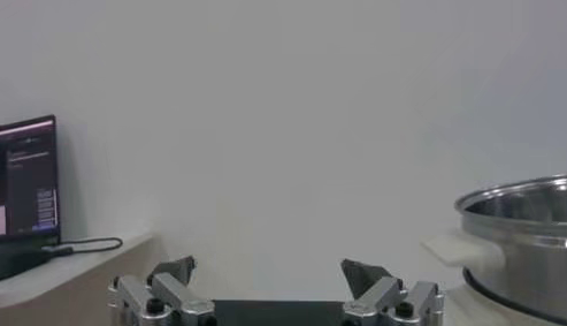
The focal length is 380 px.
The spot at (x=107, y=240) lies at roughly 24.3 in from the camera.
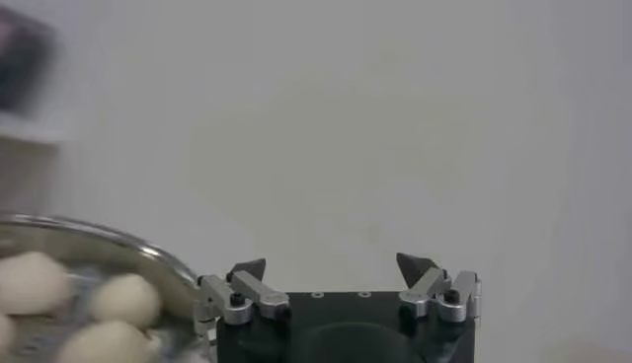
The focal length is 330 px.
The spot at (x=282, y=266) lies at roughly 22.8 in from the camera.
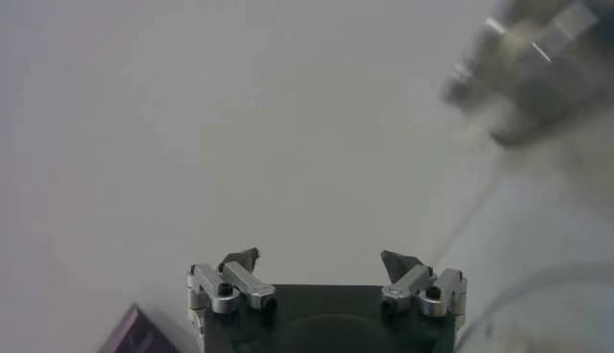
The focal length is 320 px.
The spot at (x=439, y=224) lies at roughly 24.9 in from the camera.
